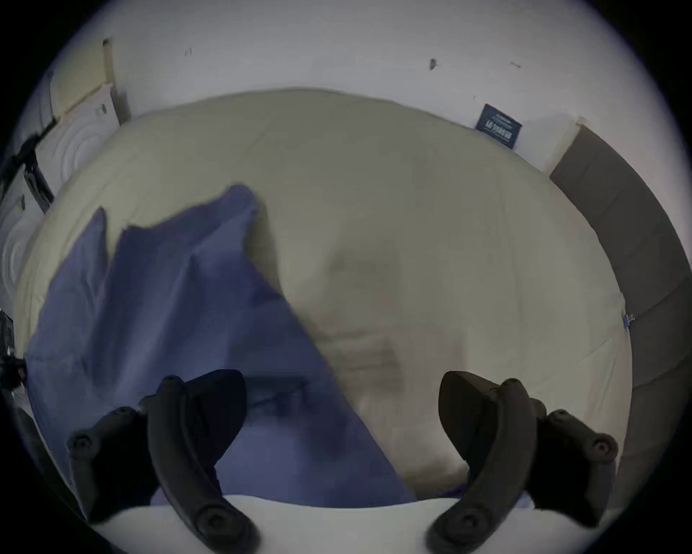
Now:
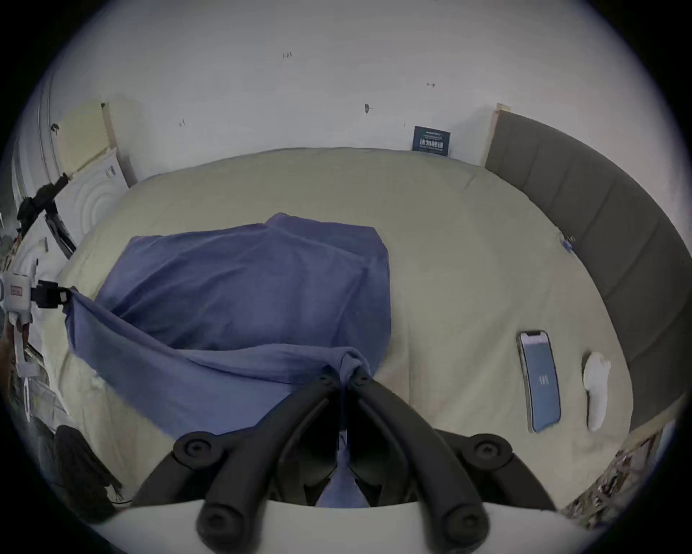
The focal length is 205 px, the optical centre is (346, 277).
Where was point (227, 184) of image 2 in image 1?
[220, 125]
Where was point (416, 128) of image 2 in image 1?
[487, 106]
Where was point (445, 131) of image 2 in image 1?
[517, 121]
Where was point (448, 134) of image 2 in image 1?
[519, 126]
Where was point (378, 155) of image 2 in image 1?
[441, 125]
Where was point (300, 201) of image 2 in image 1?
[333, 172]
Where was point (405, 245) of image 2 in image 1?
[513, 322]
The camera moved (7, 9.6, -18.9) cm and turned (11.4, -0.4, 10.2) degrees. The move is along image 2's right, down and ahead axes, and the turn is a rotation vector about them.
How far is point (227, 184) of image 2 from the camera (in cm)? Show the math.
Same point in image 1: (220, 125)
Lens distortion: too large to triangulate
Estimated depth ≈ 52.8 cm
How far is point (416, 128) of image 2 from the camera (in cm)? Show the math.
Same point in image 1: (487, 106)
Lens distortion: too large to triangulate
Estimated depth ≈ 73.7 cm
